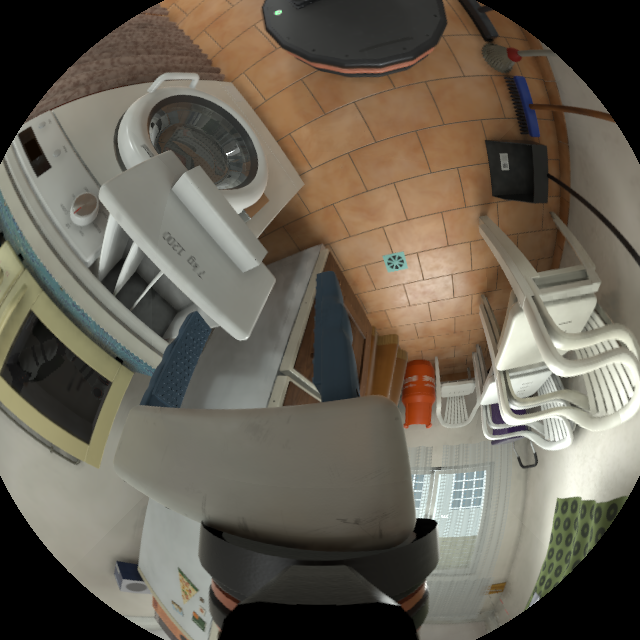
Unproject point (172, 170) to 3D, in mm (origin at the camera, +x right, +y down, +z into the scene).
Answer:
(-146, -148, 140)

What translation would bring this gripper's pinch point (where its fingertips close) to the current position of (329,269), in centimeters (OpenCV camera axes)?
(4.0, -19.5, 76.2)

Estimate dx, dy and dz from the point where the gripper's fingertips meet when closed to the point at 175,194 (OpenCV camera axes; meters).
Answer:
(-0.137, -0.098, 0.011)

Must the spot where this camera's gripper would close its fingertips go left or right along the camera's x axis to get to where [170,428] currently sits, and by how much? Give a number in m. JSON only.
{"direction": "left", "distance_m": 0.057}

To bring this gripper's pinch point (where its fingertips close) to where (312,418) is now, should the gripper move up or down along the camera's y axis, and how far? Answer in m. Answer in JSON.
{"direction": "down", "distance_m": 0.046}

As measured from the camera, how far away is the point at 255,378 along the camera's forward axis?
0.63m

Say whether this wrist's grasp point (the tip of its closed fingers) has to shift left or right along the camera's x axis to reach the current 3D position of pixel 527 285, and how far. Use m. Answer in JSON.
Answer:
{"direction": "right", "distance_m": 0.614}

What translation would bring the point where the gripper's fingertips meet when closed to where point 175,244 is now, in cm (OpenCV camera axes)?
(-12.6, -4.5, 1.4)

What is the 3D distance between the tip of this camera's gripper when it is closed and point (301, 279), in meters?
0.75

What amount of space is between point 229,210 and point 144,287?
0.975ft

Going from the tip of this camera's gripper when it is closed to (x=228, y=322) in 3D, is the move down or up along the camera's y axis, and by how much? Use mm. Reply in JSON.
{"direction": "down", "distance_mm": 23}

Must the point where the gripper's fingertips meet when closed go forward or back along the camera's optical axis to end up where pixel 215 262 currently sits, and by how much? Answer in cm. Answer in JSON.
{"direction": "forward", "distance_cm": 5.1}

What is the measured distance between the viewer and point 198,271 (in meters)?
0.17

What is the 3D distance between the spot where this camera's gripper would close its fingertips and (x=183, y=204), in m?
0.16

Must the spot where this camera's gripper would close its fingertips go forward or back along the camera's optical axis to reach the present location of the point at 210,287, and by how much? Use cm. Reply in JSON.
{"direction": "forward", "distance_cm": 4.4}

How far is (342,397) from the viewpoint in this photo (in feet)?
0.21

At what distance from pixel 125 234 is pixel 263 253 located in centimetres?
22.0

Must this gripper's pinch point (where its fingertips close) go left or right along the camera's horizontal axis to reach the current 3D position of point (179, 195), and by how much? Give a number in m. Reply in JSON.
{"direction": "left", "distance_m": 0.132}

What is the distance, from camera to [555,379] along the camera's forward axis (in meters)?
0.65

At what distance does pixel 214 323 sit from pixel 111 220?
16.8 cm
